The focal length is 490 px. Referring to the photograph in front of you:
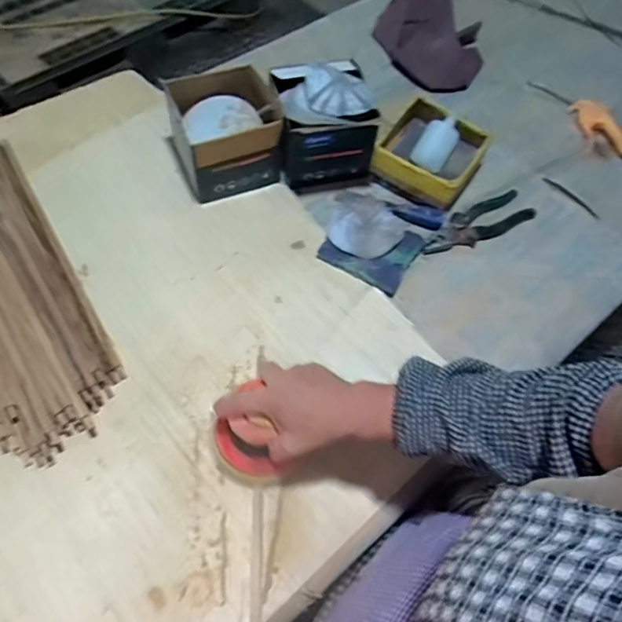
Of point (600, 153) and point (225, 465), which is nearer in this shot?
point (225, 465)

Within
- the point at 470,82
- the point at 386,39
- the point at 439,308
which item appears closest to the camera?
the point at 439,308

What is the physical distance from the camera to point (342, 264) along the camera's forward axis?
2.198ft

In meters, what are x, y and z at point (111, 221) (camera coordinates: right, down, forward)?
(-0.280, -0.125, 0.692)

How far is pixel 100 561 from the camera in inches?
19.45

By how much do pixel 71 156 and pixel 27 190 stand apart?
0.081 meters

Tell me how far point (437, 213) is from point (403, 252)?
87 millimetres

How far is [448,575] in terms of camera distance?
262 mm

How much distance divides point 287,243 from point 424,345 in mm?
232

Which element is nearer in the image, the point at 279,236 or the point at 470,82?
the point at 279,236

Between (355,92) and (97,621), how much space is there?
0.662m

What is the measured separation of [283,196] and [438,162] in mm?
261

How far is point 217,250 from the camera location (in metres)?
0.678

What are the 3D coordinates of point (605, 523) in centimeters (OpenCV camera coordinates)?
(13.7, 9.9, 22.9)

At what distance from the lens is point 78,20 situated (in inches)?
68.32

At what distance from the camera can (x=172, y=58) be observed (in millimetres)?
1887

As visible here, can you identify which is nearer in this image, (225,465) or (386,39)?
(225,465)

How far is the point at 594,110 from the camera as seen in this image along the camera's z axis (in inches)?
30.10

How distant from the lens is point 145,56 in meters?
1.843

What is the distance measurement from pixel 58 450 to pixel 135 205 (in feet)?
1.147

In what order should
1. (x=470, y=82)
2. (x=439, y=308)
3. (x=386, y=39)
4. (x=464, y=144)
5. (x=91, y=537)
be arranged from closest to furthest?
1. (x=91, y=537)
2. (x=439, y=308)
3. (x=464, y=144)
4. (x=470, y=82)
5. (x=386, y=39)

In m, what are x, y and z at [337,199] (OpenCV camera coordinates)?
(0.039, -0.164, 0.727)

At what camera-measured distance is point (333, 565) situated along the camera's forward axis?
0.511m
